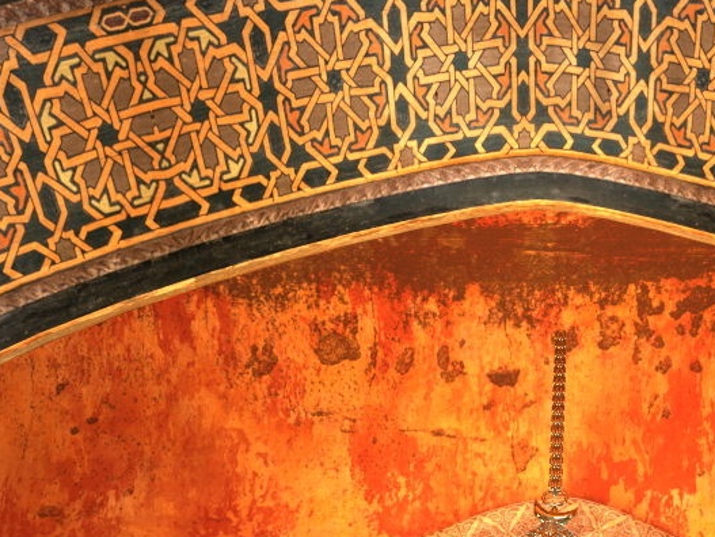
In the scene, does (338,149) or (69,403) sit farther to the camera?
(69,403)

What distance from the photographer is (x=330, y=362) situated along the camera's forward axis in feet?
18.4

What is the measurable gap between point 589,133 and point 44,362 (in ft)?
10.4

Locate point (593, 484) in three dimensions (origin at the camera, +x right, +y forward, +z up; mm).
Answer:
(1110, 5310, -1018)

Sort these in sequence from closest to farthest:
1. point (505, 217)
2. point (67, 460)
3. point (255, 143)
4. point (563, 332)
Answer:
point (255, 143)
point (505, 217)
point (563, 332)
point (67, 460)

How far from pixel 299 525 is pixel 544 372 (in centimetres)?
133

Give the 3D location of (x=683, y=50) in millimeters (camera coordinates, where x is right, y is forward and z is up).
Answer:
(951, 3378, 656)

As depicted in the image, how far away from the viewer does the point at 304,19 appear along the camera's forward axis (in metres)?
3.44

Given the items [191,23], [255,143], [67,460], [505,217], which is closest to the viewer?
[191,23]

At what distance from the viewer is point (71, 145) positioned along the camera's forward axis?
341 centimetres

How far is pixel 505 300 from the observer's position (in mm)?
5326

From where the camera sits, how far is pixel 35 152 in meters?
3.38

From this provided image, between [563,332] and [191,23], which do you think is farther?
[563,332]

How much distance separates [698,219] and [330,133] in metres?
1.20

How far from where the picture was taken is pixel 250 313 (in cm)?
559

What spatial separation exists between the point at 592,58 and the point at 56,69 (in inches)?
59.1

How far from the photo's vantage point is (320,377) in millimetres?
5619

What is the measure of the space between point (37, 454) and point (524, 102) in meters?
3.22

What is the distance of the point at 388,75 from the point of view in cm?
360

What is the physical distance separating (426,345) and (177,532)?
142 cm

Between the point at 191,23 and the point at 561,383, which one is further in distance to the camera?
the point at 561,383

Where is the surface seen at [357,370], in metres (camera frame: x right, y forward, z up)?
(0.02, 5.58, -0.49)

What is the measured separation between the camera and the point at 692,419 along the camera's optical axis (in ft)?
17.3
